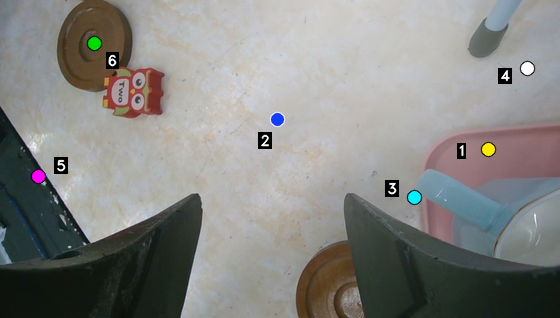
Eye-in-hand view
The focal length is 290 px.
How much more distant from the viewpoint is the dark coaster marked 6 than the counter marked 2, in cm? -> about 7 cm
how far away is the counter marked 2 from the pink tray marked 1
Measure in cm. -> about 18 cm
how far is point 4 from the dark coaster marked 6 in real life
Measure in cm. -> about 44 cm
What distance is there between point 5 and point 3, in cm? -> about 46 cm
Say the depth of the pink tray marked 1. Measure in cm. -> about 22 cm
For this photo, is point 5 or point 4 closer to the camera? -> point 4
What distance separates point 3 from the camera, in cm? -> about 24 cm
